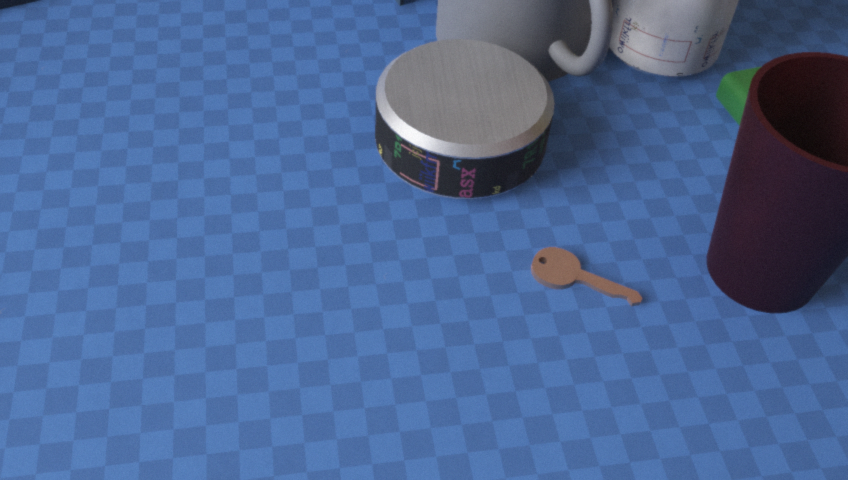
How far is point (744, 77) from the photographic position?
1.575ft

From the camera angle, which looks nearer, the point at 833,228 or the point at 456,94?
the point at 833,228

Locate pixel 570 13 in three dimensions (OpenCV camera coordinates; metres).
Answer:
(0.074, -0.115, 0.469)

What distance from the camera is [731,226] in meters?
0.38

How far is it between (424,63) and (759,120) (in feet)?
0.55

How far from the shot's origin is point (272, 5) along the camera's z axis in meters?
0.53

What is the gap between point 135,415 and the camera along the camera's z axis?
35.3cm

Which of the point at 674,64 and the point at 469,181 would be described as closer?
the point at 469,181

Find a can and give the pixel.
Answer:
(462, 118)

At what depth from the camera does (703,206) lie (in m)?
0.44

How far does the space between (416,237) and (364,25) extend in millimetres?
161

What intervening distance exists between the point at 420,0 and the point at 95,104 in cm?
19.4

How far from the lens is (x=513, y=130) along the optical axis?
0.42m

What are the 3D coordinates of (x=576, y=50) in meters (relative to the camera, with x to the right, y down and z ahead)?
(0.082, -0.101, 0.495)

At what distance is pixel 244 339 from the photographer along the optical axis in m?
0.38

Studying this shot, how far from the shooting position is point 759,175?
352 millimetres

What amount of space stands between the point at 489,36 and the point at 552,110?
6.6 centimetres

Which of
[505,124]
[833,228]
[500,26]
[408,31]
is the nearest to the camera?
[833,228]
